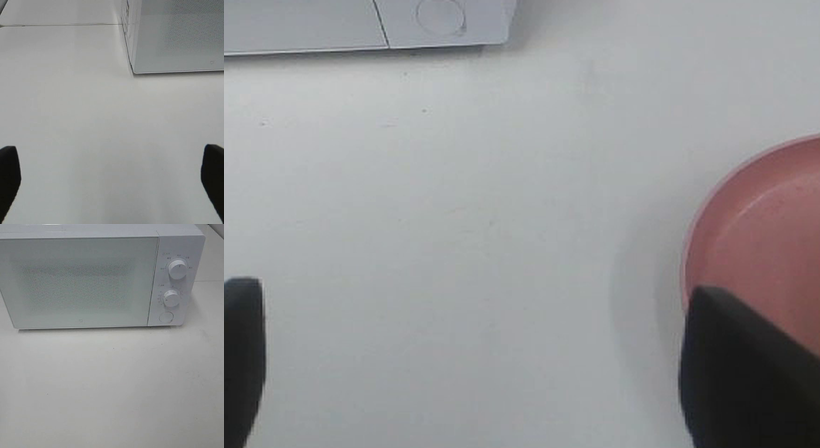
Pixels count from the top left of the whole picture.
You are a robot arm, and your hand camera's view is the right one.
Question: Left or right: where is the round pink plate at x=769, y=246 relative to the jaws? Reply in plain English.
Answer: Should be right.

Question: Give the along-axis distance from the fingertip plane to the round pink plate at x=769, y=246. (in m) Roughly is fine. Reply in plain English.
Answer: The round pink plate at x=769, y=246: 0.23 meters.

